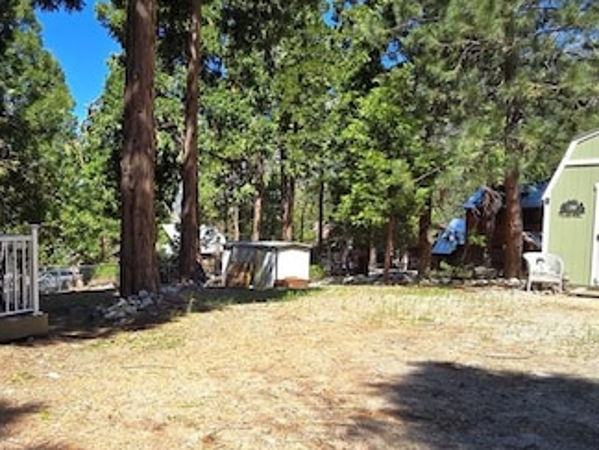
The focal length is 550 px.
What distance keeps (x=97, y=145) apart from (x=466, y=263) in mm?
16007

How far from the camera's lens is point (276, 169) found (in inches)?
921

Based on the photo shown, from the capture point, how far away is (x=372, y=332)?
6374 millimetres

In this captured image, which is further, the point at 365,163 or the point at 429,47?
the point at 365,163

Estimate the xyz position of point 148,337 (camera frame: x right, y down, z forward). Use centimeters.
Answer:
(-168, 125, 583)

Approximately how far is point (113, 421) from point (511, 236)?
12.8 meters

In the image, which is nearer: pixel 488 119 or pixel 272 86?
pixel 488 119

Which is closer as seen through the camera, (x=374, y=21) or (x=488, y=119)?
(x=488, y=119)

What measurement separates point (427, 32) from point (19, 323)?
11.9 m

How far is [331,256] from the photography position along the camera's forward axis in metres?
27.1

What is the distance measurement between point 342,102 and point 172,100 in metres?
6.20

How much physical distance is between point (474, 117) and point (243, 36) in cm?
579

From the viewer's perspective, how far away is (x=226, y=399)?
12.2ft

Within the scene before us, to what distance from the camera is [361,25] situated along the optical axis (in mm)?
17025

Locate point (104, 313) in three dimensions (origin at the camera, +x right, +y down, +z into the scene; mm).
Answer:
(-2764, 1253, 7354)

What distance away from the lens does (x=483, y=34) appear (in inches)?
521

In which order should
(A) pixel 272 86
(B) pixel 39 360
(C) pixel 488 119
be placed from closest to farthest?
1. (B) pixel 39 360
2. (C) pixel 488 119
3. (A) pixel 272 86

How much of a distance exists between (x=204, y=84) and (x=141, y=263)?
14.7 metres

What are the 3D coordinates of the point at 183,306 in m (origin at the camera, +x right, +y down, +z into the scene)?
(-1.76, 1.23, 8.01)

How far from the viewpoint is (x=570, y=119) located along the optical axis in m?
13.4

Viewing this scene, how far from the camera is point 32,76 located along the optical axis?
2034 cm

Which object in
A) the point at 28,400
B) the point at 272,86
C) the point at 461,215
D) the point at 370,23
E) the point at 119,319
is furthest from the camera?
the point at 461,215

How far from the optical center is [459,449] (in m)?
3.09
